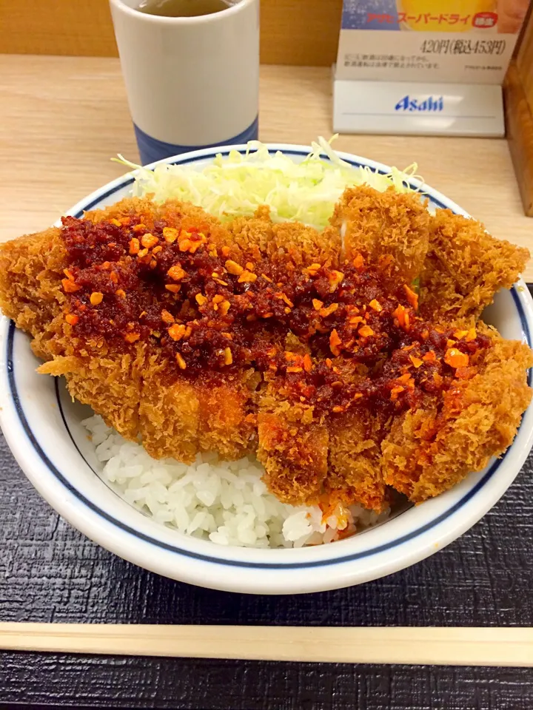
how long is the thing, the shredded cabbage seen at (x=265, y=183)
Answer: around 114mm
